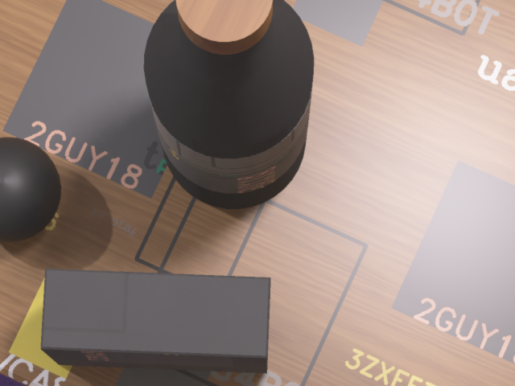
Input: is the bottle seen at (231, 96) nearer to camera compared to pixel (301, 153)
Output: yes
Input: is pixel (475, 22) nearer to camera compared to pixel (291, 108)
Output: no
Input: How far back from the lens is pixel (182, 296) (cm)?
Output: 78.2
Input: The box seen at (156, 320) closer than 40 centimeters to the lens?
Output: no
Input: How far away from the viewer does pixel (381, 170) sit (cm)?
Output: 86.4
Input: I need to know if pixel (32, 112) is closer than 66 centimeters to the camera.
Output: no
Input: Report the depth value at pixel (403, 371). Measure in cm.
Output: 85.0
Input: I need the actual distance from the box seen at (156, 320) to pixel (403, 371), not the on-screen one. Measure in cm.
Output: 12.3
